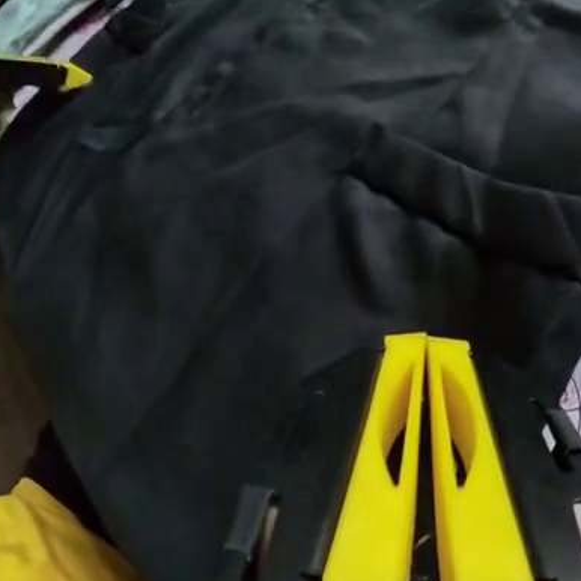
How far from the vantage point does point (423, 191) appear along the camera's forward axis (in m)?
0.208

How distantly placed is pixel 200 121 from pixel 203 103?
1.9cm

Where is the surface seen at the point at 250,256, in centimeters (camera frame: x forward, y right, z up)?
(23.8, -2.2, 1.9)

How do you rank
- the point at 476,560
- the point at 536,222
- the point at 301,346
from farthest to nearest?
the point at 301,346
the point at 536,222
the point at 476,560

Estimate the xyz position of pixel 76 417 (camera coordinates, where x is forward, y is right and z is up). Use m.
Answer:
(0.252, -0.140, -0.074)

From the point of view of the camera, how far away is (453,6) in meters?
0.256

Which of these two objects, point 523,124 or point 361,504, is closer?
point 361,504

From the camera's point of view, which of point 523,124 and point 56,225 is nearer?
point 523,124

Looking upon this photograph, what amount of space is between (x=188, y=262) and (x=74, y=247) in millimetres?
115

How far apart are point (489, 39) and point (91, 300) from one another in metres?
0.311

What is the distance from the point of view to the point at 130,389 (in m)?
0.241

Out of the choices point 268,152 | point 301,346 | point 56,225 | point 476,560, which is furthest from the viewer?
point 56,225

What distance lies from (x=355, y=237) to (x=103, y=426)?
0.601 feet

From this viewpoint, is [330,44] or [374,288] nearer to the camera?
[374,288]

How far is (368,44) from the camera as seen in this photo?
271 mm

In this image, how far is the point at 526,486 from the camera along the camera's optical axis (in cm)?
6.1

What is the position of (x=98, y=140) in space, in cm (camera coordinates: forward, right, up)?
(34.9, -17.0, 12.8)

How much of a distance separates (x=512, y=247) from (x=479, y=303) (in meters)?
0.030

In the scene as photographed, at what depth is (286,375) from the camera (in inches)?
8.07

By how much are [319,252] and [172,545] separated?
173 millimetres

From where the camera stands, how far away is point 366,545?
0.195 feet

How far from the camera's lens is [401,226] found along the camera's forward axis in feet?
0.682

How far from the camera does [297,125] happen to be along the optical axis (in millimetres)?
262
